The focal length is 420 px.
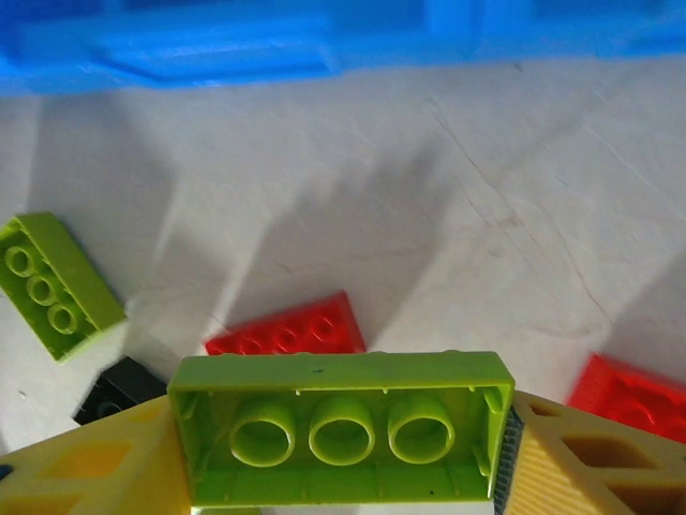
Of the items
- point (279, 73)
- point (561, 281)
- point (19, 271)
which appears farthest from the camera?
point (19, 271)

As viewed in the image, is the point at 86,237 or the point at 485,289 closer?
the point at 485,289

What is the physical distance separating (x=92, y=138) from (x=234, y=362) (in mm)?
165

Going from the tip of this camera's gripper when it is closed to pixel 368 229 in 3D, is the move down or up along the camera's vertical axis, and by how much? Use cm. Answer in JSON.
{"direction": "up", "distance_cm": 4.8}

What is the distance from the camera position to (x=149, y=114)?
0.187 m

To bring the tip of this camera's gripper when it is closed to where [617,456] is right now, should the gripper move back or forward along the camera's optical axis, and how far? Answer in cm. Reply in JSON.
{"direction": "back", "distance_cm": 2.2}

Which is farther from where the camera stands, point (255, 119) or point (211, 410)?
point (255, 119)

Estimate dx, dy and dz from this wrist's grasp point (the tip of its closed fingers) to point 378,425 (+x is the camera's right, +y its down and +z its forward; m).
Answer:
(0.007, -0.002, -0.008)

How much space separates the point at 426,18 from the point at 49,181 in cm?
19.0

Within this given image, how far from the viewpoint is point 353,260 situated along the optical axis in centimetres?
18.2

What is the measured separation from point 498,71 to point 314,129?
0.075m

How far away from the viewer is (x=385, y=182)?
0.570 ft

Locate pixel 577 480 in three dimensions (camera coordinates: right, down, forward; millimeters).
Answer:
(35, 33, 62)

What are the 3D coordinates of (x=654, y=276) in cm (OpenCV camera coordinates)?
(12.3, 0.7, 16.2)

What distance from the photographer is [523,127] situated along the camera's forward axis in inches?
6.31

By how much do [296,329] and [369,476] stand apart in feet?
0.291

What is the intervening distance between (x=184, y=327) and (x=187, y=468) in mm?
126

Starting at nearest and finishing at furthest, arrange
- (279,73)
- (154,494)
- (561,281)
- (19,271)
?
(154,494), (279,73), (561,281), (19,271)

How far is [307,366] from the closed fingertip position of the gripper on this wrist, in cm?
2.0

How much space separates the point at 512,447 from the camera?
0.082m

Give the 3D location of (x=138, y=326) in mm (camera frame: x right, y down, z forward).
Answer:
(-99, 34, 209)

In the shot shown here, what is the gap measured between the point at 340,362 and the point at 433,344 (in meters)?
0.111

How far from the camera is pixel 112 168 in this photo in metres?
0.195

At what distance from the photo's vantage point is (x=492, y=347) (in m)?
0.178

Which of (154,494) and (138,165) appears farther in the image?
(138,165)

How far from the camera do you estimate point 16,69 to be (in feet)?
0.435

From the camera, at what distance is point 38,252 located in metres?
0.189
